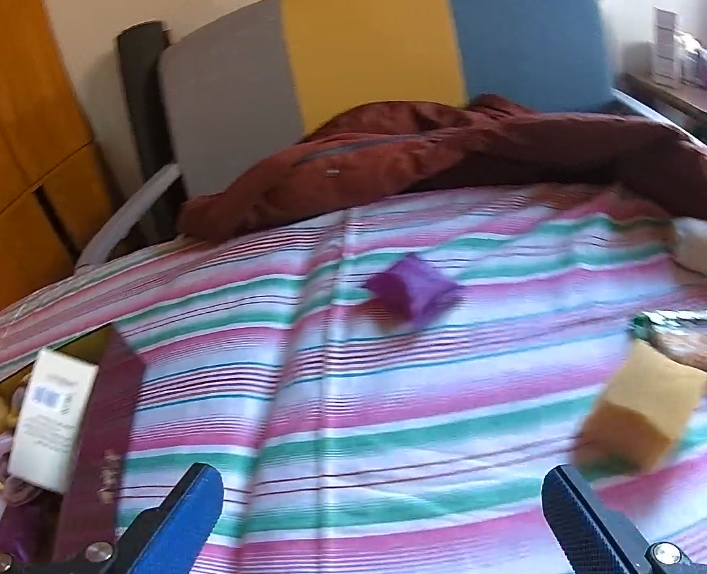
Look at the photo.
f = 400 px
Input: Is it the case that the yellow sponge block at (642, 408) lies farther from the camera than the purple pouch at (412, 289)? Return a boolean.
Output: False
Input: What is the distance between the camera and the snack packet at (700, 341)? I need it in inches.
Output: About 7.7 inches.
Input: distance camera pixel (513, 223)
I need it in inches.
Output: About 14.2 inches.
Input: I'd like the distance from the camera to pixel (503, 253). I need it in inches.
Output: About 12.8 inches.
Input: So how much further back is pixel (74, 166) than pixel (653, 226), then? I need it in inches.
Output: About 31.6 inches.
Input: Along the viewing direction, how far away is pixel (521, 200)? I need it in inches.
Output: About 15.4 inches.
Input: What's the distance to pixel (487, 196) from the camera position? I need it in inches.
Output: About 16.3 inches.
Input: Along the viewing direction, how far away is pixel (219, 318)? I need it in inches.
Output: About 13.7 inches.
